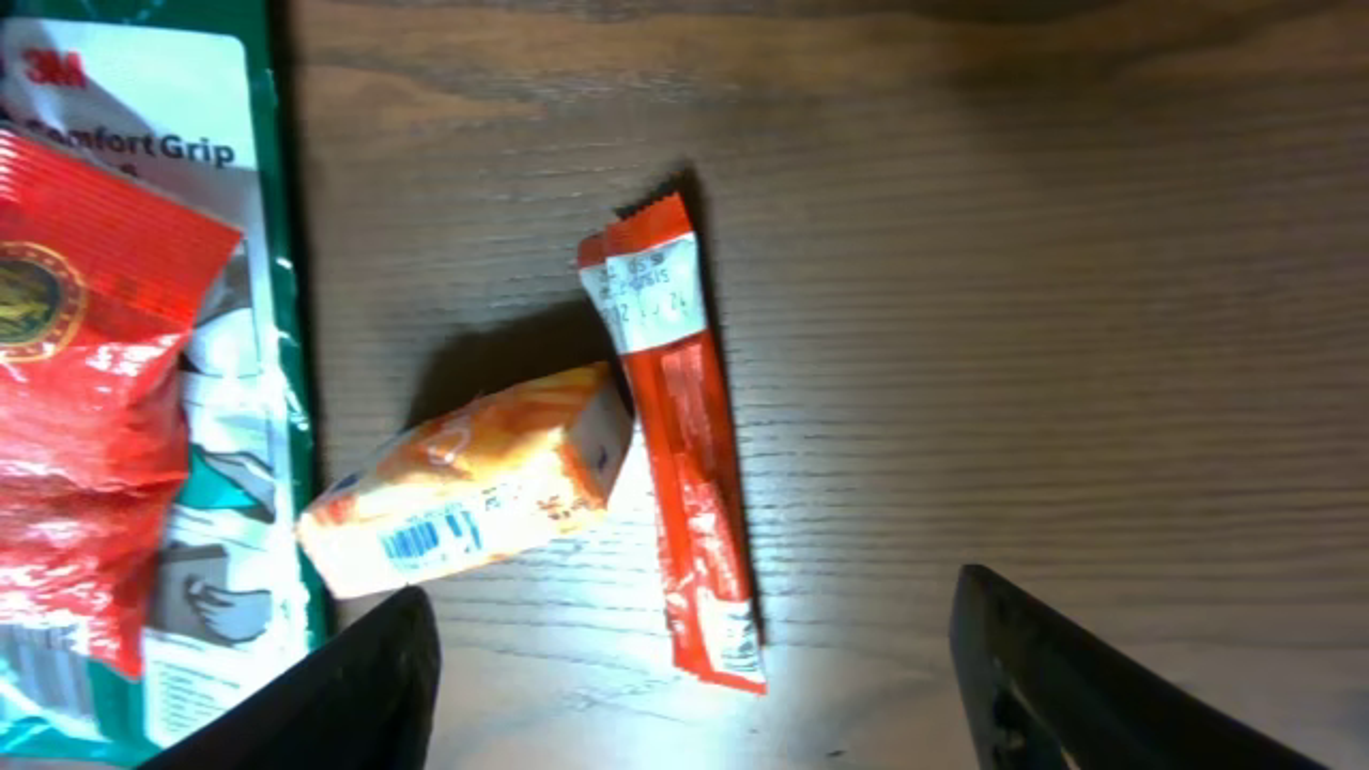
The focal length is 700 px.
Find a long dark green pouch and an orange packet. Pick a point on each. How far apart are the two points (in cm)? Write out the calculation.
Long dark green pouch: pixel (140, 84), depth ≈ 16.4 cm
Orange packet: pixel (486, 482), depth ≈ 15.3 cm
Gap across the image ≈ 12.7 cm
Depth gap = 16.4 - 15.3 = 1.1 cm
Total distance = √(gap across the image² + depth gap²) = √(12.7² + 1.1²) = 12.7 cm
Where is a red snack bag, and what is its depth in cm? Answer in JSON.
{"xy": [638, 259], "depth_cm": 17.1}
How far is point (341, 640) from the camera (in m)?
0.074
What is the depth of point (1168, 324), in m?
0.180
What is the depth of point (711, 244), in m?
0.182
